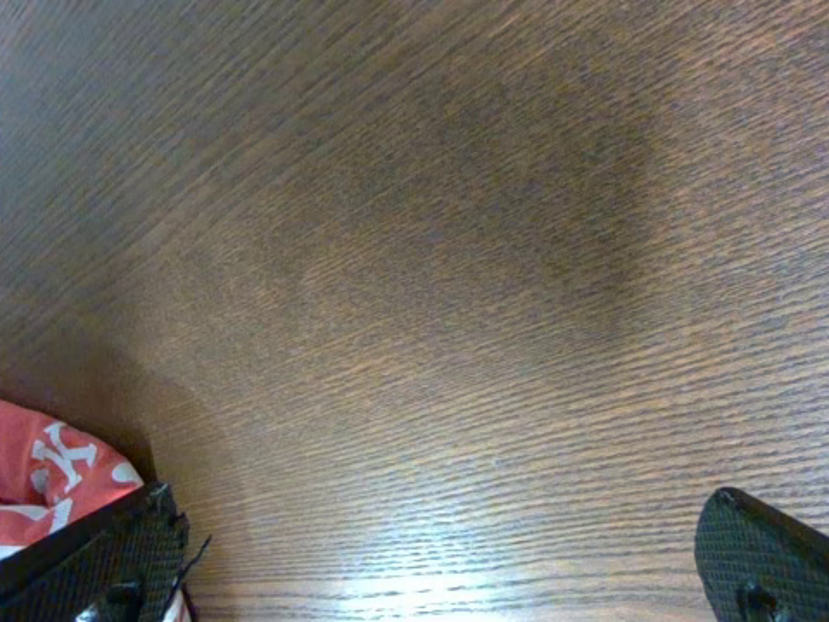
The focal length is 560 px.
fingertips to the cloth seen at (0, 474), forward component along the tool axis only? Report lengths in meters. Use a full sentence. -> The forward offset of the cloth from the gripper's fingertips along the tool axis is 0.147 m.
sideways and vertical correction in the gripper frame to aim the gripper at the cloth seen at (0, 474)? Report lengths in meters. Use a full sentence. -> The alignment correction needed for the cloth seen at (0, 474) in gripper coordinates is 0.222 m left and 0.121 m down.
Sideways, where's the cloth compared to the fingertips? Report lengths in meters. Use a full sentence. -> Measured left/right from the fingertips, the cloth sits 0.222 m left.
